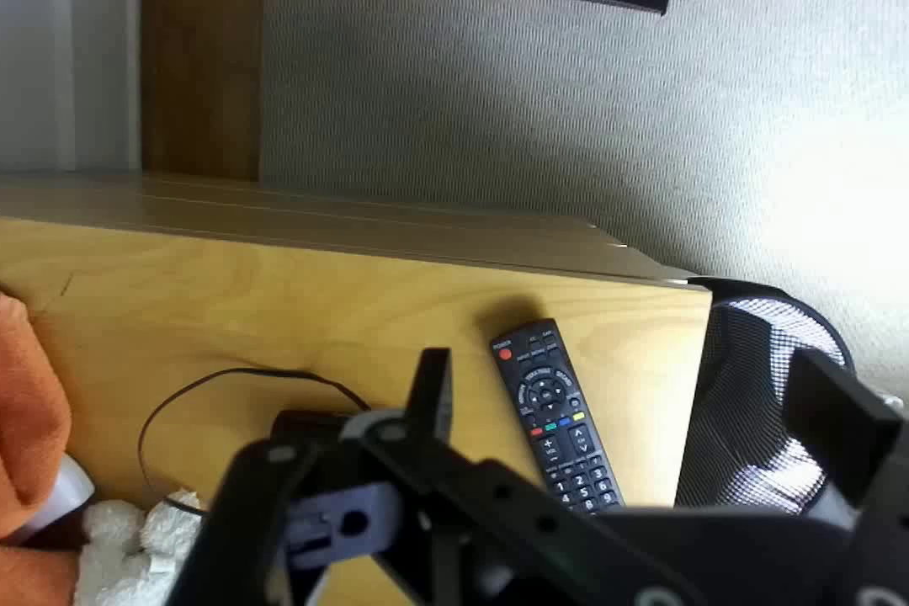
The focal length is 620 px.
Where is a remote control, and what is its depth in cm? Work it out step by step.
Pixel: (552, 411)
Edge pixels: (524, 433), (587, 409)
Size in pixels = √((587 - 524)² + (433 - 409)²) = 67 px
Real size ≈ 4.9 cm
Depth = focal length · real size / size in pixels = 620 · 4.9 / 67 = 45.3 cm
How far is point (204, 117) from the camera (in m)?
1.135
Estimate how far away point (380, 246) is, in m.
0.486
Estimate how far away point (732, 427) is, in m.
0.871
